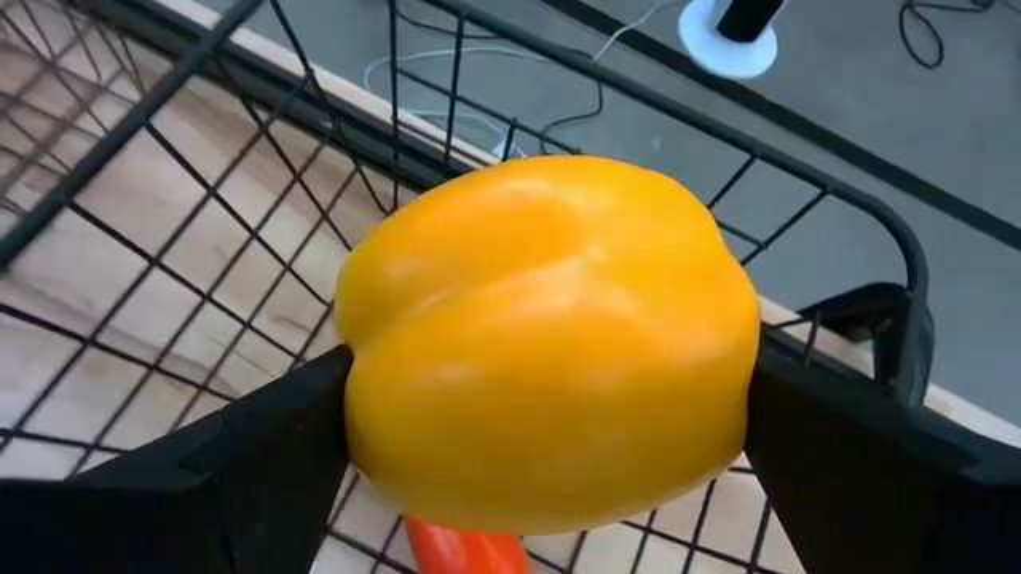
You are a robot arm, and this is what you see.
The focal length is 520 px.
1. Edge to edge, how wide is the plump yellow toy pepper at pixel 547,303 (mm)?
73
2. What is the depth value of the plump yellow toy pepper at pixel 547,303 (mm)?
83
